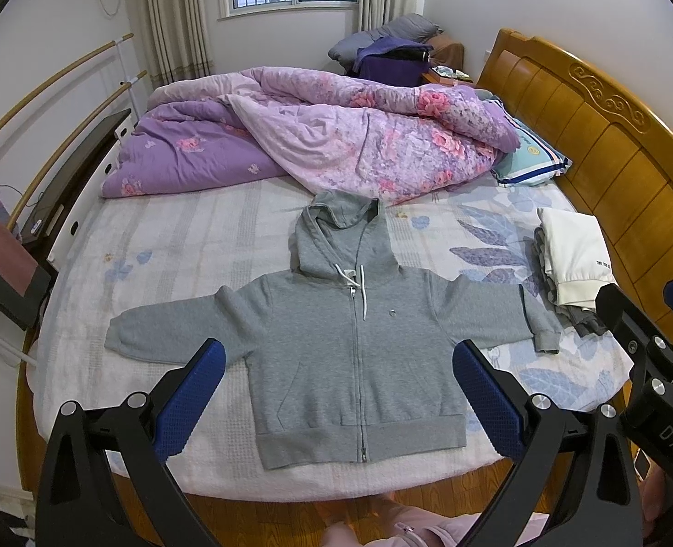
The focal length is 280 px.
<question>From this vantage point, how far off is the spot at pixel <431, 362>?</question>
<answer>Close to 540 mm.</answer>
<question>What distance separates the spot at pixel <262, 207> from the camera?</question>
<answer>Maybe 778 mm.</answer>
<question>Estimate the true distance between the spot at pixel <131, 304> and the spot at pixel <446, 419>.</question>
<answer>Roughly 776 mm.</answer>
